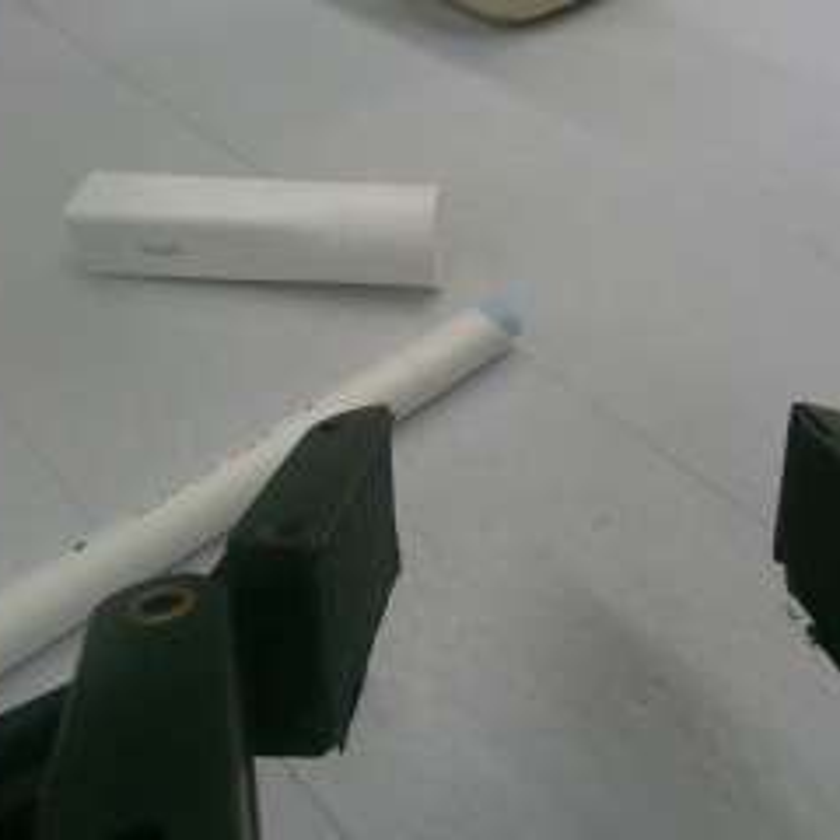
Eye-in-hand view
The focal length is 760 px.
The white eraser at pixel column 162, row 225 is roughly 0.9 in across.
